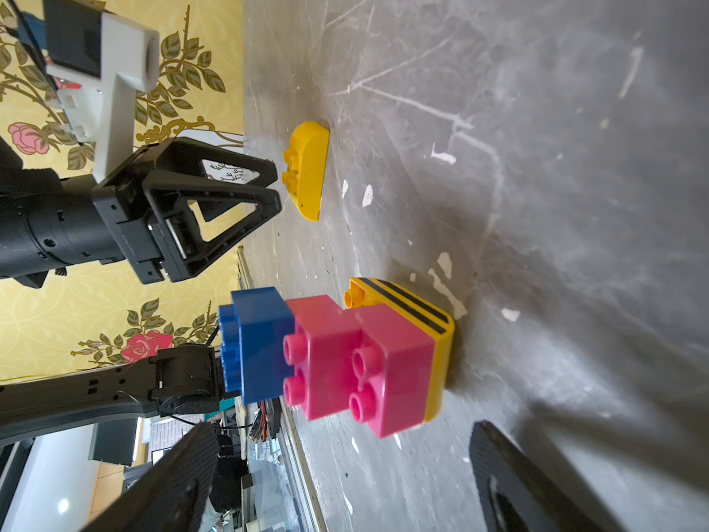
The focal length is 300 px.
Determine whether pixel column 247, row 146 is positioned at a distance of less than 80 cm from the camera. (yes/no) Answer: Yes.
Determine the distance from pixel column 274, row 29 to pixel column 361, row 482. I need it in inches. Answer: Roughly 15.3 in.
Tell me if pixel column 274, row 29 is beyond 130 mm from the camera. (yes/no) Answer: Yes.
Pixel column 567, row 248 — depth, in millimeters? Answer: It's 84 mm away.
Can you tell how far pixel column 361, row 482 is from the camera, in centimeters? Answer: 19.9 cm from the camera.
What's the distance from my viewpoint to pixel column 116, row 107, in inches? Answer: Looks like 6.1 in.
